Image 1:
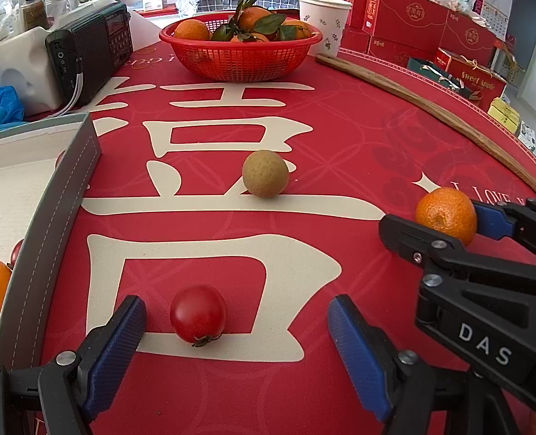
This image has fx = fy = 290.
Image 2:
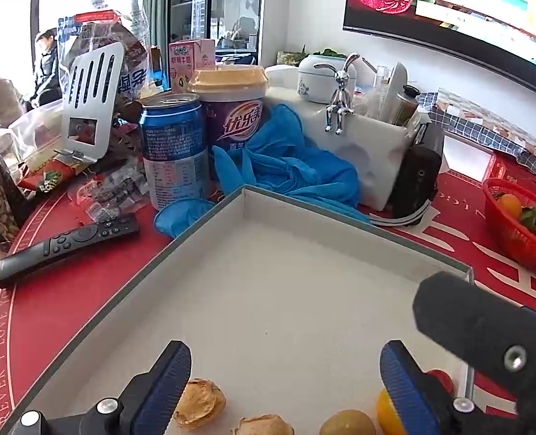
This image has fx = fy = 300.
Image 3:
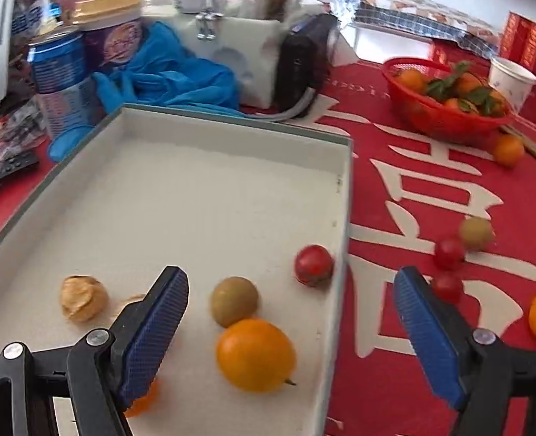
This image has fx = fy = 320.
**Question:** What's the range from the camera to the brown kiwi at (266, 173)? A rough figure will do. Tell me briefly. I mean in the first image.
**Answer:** Approximately 15 centimeters.

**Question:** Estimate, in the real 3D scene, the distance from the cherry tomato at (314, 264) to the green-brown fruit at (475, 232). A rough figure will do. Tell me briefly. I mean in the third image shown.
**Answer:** Roughly 12 centimeters.

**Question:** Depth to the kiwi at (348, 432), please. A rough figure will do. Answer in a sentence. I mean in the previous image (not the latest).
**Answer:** I'd say 11 centimeters.

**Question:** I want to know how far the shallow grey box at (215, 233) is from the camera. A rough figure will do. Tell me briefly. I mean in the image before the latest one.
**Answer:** Maybe 24 centimeters.

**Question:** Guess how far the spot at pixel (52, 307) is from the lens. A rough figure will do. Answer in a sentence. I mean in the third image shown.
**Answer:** It's roughly 16 centimeters from the lens.

